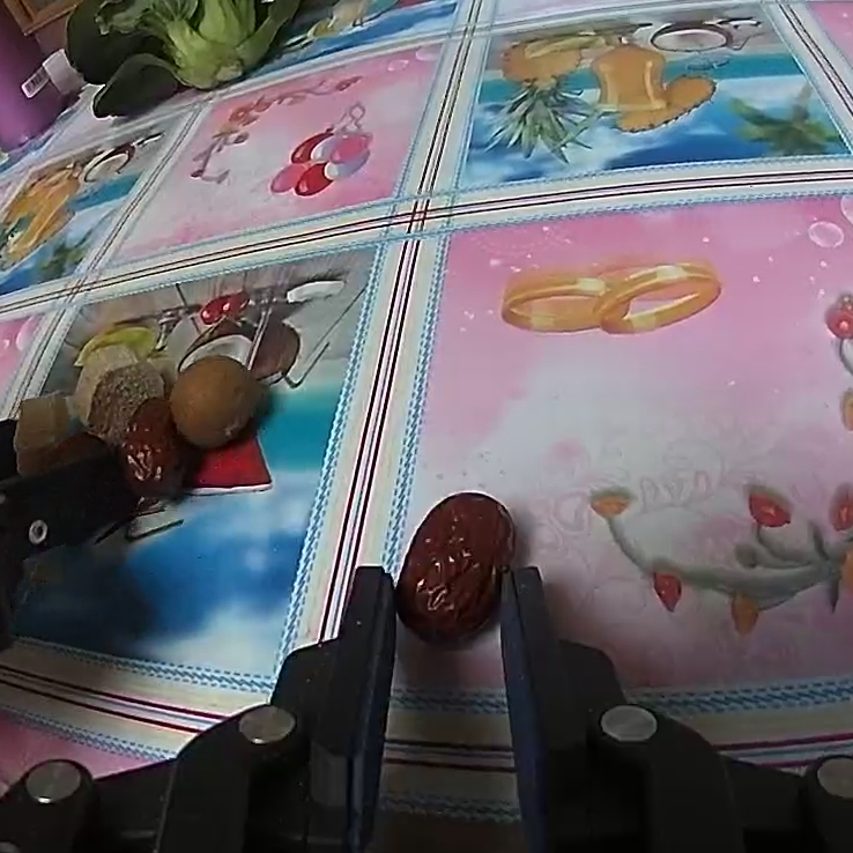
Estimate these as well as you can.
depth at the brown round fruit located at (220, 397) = 16.6 centimeters
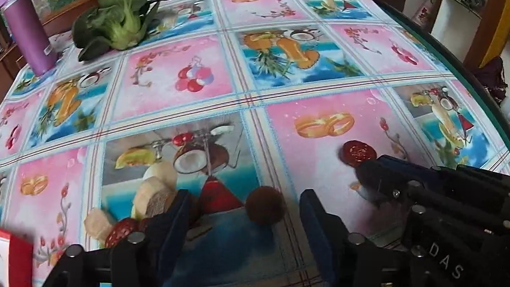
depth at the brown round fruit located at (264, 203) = 12.5 centimeters
